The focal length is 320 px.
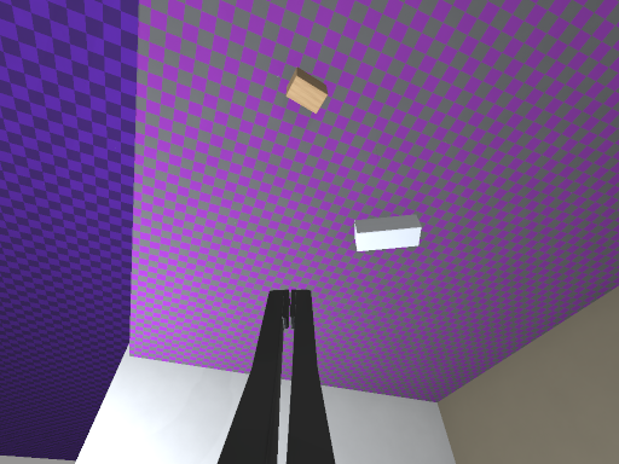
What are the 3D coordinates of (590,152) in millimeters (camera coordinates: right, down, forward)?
(342, -96, 386)

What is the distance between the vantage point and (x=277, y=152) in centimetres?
37.8

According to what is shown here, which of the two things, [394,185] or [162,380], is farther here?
[162,380]

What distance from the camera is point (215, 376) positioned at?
714mm

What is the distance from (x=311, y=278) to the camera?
0.53 metres

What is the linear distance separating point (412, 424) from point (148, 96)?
0.90 metres

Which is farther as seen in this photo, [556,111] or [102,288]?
[102,288]

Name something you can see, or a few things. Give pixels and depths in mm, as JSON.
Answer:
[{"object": "block", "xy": [306, 91], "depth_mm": 303}, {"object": "box", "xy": [387, 232], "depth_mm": 425}]

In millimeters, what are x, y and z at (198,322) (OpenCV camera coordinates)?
(-210, 171, 603)

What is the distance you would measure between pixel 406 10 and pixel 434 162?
16.8 centimetres

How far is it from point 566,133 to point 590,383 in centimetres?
46.7

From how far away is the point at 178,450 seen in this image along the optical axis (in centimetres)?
59.5

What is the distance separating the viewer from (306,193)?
417 millimetres

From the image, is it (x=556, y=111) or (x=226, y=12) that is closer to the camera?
(x=226, y=12)

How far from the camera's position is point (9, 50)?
86.7 centimetres

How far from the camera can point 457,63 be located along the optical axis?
318mm

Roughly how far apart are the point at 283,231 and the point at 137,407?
483mm

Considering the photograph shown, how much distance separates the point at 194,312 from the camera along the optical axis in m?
0.58
